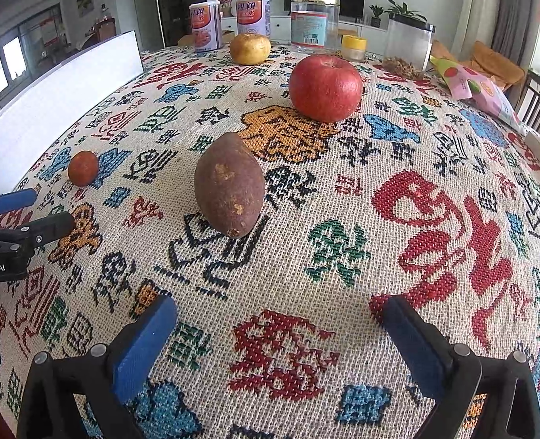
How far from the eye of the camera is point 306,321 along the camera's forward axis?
0.102 meters

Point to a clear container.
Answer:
(409,40)

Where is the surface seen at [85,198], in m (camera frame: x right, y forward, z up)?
(-0.152, 0.158, 0.018)

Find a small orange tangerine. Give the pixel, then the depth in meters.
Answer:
(83,167), 0.153 meters

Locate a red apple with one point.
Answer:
(325, 87)

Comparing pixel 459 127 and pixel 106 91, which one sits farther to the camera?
pixel 106 91

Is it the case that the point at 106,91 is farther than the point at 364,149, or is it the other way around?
the point at 106,91

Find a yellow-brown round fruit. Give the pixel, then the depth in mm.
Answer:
(249, 48), 290 mm

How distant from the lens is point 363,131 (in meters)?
0.197

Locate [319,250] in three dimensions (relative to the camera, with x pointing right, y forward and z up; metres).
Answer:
(0.026, 0.124, -0.016)

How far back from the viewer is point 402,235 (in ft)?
0.419

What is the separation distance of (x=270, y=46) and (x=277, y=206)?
11.91 inches

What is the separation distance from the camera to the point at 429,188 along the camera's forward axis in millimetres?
152

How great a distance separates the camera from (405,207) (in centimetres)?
14.0

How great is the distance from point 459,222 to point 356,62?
13.88 inches

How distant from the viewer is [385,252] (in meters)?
0.122

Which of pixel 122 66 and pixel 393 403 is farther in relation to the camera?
pixel 122 66

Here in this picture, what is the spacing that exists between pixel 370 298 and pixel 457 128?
10.06 inches

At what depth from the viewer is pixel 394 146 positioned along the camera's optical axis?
16.6cm

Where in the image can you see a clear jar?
(314, 22)

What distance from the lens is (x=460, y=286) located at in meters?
0.105

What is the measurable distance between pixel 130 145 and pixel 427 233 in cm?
25.3

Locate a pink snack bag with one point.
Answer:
(481,89)
